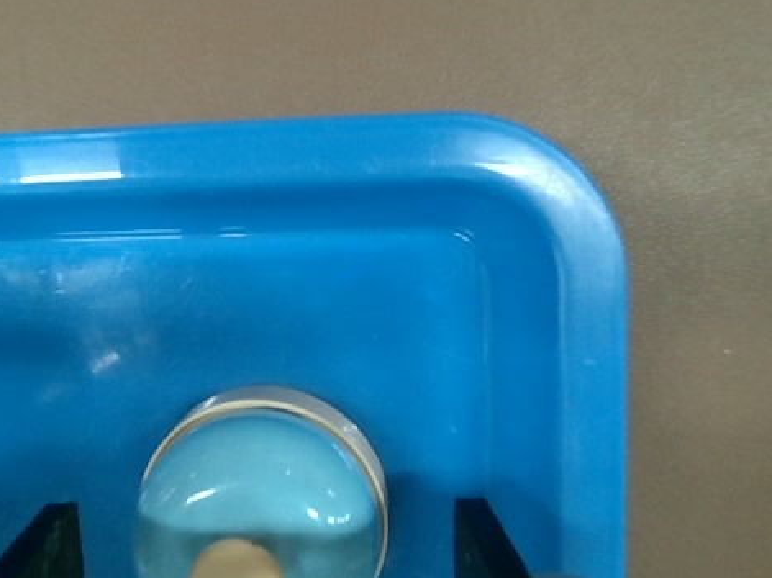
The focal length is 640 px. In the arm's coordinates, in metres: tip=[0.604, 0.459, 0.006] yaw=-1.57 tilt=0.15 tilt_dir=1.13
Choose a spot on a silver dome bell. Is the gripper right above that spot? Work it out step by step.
Silver dome bell: at (261, 524)
Where the gripper would land: (266, 511)
Gap right in the image ≈ 0.005 m
Gap up in the image ≈ 0.010 m (measured in the arm's xy plane; from this camera angle, the point appears below the landing spot)
Image right, in the arm's axes = (cos(yaw), sin(yaw)) = (cos(-1.57), sin(-1.57)) = (0.001, -1.000)
Image up, in the arm's axes = (-sin(yaw), cos(yaw)) = (1.000, 0.001)
Move = gap right × image right + gap up × image up = 0.005 × (0.001, -1.000) + 0.010 × (1.000, 0.001) = (0.010, -0.005) m
New position = tip + move = (0.604, 0.459) + (0.010, -0.005) = (0.614, 0.454) m
Distance to move = √(0.010² + (-0.005)²) = 0.011 m
Lined up (within 0.02 m)? 0.011 < 0.02, so yes
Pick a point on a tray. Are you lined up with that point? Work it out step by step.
Tray: at (272, 156)
Where the gripper would land: (266, 511)
Gap right in the image ≈ 0.007 m
Gap up in the image ≈ 0.088 m
Image right, in the arm's axes = (cos(yaw), sin(yaw)) = (cos(-1.57), sin(-1.57)) = (0.001, -1.000)
Image up, in the arm's axes = (-sin(yaw), cos(yaw)) = (1.000, 0.001)
Move = gap right × image right + gap up × image up = 0.007 × (0.001, -1.000) + 0.088 × (1.000, 0.001) = (0.088, -0.007) m
New position = tip + move = (0.604, 0.459) + (0.088, -0.007) = (0.692, 0.452) m
Distance to move = √(0.088² + (-0.007)²) = 0.088 m
Lined up (within 0.02 m)? 0.088 ≥ 0.02, so no
